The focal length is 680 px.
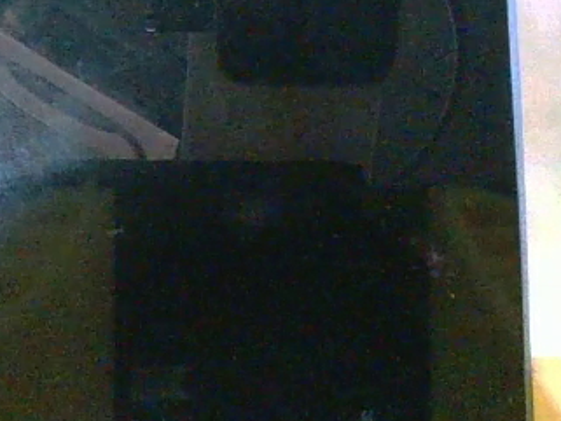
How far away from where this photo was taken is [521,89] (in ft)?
0.497

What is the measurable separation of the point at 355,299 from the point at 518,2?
9.7 cm

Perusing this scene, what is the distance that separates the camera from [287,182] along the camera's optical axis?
8.0 cm

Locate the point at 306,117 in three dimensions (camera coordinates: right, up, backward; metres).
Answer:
(0.003, 0.011, -0.078)

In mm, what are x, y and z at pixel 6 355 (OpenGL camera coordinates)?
(-34, -18, -85)

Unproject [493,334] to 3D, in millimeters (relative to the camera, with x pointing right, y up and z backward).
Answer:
(26, -15, -87)

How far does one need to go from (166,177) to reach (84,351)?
0.082ft

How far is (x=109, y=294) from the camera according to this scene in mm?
84

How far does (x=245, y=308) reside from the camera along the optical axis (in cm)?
8.6

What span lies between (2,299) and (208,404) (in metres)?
0.029

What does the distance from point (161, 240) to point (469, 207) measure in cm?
3.7

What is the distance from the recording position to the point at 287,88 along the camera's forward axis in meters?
0.077

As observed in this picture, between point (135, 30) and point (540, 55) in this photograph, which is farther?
point (540, 55)

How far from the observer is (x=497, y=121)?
7.8 cm

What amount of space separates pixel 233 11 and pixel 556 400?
0.192ft

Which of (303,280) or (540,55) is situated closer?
(303,280)

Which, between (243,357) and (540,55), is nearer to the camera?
(243,357)

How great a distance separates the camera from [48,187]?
8.0cm

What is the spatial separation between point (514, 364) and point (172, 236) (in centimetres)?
4.5

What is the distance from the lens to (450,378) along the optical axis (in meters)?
0.088

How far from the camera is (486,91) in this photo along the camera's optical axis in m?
0.077
